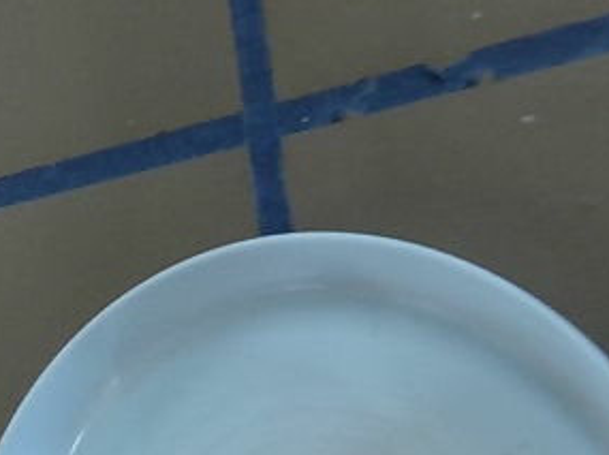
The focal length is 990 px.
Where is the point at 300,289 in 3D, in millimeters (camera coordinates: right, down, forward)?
(-1, 15, 244)

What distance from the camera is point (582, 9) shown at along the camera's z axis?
24.6 centimetres

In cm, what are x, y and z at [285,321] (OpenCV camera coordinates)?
(-0.5, 2.4, 24.8)

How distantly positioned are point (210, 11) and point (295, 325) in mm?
96

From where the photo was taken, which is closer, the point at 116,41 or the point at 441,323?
the point at 441,323

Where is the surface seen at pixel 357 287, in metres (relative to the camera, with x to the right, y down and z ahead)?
(0.013, 0.014, 0.239)

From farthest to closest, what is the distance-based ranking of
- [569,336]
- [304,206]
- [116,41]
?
[116,41], [304,206], [569,336]

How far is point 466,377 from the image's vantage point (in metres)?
0.23

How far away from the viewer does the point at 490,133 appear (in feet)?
0.81

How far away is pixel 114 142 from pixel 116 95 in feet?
0.05

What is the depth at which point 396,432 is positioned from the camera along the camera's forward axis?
23.7 cm

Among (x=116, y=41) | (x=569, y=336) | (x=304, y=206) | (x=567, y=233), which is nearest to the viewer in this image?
(x=569, y=336)

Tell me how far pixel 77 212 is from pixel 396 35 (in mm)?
104

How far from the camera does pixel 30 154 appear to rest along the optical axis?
293 mm

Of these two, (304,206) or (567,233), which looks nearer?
(567,233)

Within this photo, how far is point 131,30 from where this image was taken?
0.29 meters

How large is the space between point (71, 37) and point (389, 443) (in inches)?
6.05

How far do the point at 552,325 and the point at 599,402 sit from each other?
19 millimetres

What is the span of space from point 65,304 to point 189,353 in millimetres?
47

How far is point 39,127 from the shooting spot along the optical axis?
0.29 meters

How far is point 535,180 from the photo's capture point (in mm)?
242

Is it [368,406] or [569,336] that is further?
[368,406]

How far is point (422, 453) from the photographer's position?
234mm
